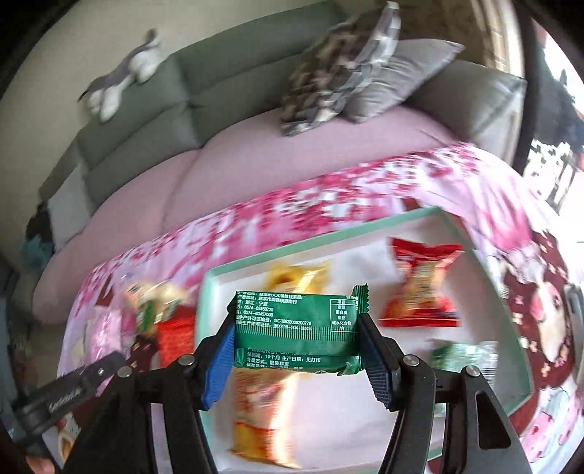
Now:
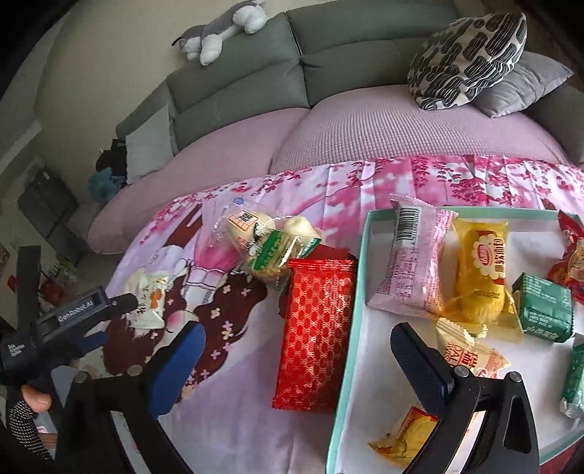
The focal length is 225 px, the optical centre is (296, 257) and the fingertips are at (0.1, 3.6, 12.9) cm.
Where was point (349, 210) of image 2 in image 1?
[206, 265]
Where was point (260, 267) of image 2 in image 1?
[145, 330]
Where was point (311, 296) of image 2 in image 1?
[172, 348]
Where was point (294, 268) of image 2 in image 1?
[160, 329]
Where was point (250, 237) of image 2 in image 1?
[138, 306]
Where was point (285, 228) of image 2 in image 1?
[156, 296]
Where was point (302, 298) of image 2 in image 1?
[167, 351]
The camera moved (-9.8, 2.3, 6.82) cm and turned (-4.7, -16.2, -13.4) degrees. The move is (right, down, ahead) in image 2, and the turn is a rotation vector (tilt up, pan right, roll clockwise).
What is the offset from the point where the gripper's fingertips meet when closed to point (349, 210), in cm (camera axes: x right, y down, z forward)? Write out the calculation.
In image 1: (206, 265)
Lens distortion: too large to triangulate
Depth by eye ~ 25.8 cm
Right of the camera ~ 6.3 cm
Down from the camera ~ -5.6 cm
From the fingertips = (right, down, depth) - fingertips = (6.3, -5.6, 25.8) - (0.1, 3.6, 12.9) = (6.2, -9.2, 12.9) cm
Between the fingers? no
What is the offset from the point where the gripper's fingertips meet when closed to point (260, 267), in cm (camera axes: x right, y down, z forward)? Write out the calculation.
In image 1: (145, 330)
Lens distortion: too large to triangulate
Depth by eye ~ 20.6 cm
Right of the camera = (x - centre x) * depth / focal length = (260 - 296) * 20.6 / 225 = -3.3 cm
Down from the camera = (y - centre y) * depth / focal length = (267 - 257) * 20.6 / 225 = 0.9 cm
From the fingertips = (right, down, depth) - fingertips = (-3.3, 0.9, 20.6) - (0.1, 3.6, 12.9) = (-3.4, -2.7, 7.7) cm
Between the fingers? no
